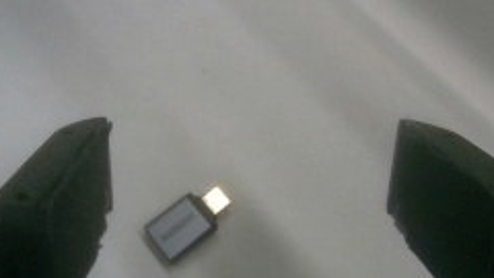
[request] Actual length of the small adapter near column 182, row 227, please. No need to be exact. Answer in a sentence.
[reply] I'd guess 28 millimeters.
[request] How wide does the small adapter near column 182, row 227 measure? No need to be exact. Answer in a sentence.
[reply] I'd estimate 13 millimeters.
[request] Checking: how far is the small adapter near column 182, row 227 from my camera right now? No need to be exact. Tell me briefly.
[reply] About 139 millimeters.
